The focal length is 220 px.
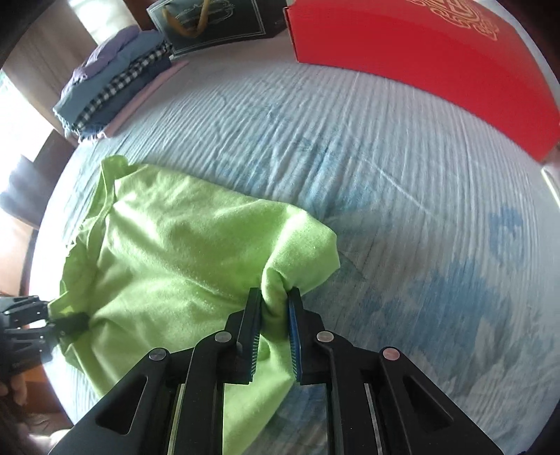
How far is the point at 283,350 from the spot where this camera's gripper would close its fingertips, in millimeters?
37

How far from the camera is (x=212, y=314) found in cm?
11.2

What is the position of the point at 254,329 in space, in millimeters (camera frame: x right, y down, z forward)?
(-9, 36, 80)

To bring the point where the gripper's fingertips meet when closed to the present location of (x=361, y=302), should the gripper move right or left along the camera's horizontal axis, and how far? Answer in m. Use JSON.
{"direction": "right", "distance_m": 0.046}

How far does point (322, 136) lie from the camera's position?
156mm

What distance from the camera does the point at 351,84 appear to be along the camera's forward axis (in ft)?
0.581

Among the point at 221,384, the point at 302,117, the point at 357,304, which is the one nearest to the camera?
the point at 221,384

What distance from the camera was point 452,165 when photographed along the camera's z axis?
126mm

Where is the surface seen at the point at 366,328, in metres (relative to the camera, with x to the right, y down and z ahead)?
(0.050, 0.050, 0.105)

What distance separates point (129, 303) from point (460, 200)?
0.829 ft

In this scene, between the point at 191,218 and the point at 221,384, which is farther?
the point at 191,218

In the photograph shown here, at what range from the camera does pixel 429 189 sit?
0.407 feet

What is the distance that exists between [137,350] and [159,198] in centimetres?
11.5

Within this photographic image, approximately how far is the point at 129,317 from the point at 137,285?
24mm

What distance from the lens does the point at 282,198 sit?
14.2 cm

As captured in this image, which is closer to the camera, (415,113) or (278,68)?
(415,113)

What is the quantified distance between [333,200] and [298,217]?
35 mm

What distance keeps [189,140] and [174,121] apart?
5.9 centimetres

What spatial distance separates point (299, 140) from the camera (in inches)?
6.25

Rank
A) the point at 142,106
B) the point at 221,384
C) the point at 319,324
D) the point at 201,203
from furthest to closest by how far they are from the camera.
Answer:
the point at 142,106, the point at 201,203, the point at 319,324, the point at 221,384

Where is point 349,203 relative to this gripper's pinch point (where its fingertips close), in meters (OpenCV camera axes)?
(0.045, -0.059, 0.003)

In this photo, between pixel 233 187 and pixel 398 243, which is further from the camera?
pixel 233 187

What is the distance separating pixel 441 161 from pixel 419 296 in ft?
0.365

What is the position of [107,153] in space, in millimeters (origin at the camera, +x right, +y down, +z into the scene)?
(-263, -131, 240)

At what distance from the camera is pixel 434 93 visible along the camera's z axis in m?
0.156

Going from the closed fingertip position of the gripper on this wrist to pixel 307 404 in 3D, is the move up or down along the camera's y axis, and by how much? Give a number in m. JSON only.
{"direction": "down", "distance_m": 0.058}

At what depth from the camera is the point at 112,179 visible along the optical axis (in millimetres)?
176
